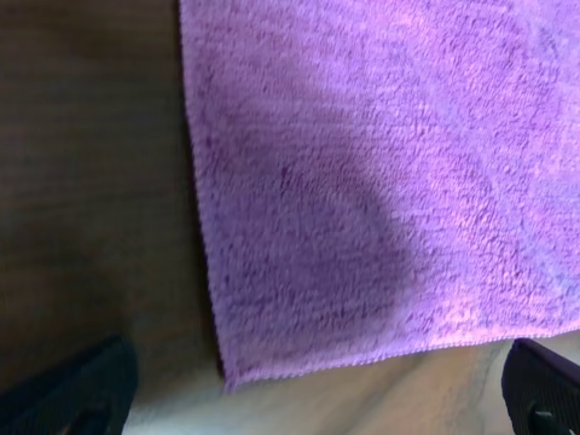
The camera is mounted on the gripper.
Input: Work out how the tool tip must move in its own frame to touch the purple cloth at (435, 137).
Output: Right: 0.045 m, then up: 0.035 m, then forward: 0.073 m.
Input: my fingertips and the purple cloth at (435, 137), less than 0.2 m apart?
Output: Yep.
